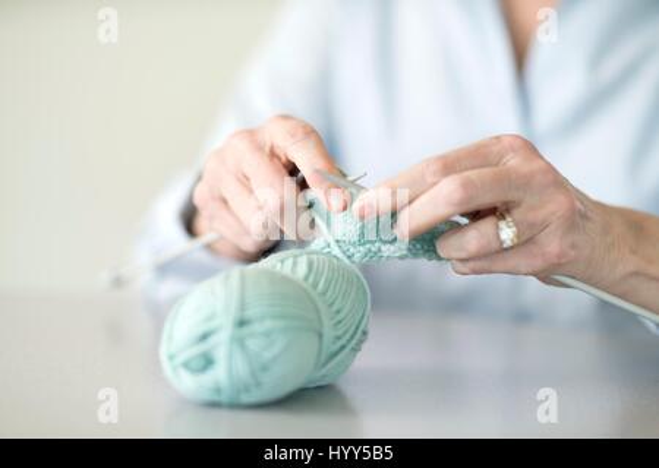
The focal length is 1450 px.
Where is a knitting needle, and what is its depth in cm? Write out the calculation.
Location: (170, 255)
Edges: (103, 281), (363, 173)
Span in the image = √((363 − 103)² + (281 − 173)²) = 282 px
Actual span ≈ 14.5 cm
Distance = focal length × actual span ÷ span in the image = 1450 × 14.5 ÷ 282 = 74.6 cm
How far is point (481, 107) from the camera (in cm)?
74.9
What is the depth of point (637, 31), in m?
0.738
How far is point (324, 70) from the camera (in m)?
0.797
